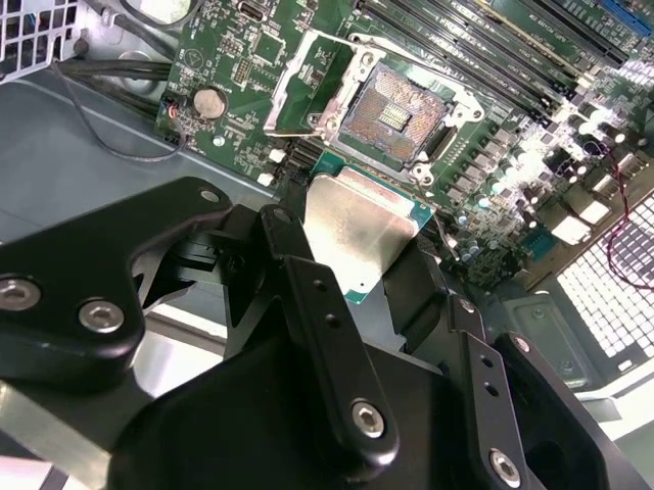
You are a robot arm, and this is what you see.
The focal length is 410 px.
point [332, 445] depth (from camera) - 0.060 meters.
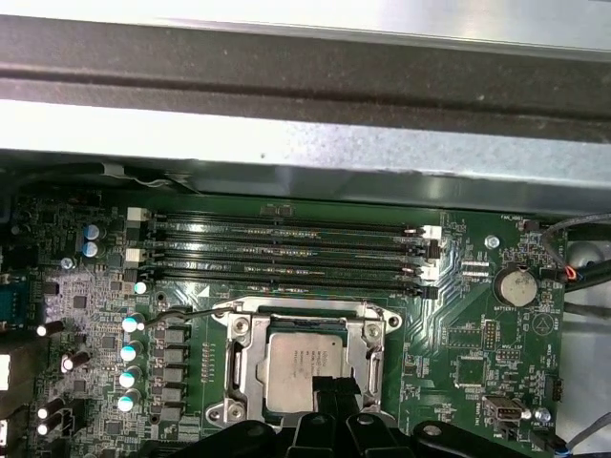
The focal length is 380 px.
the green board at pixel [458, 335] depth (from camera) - 0.207 meters.
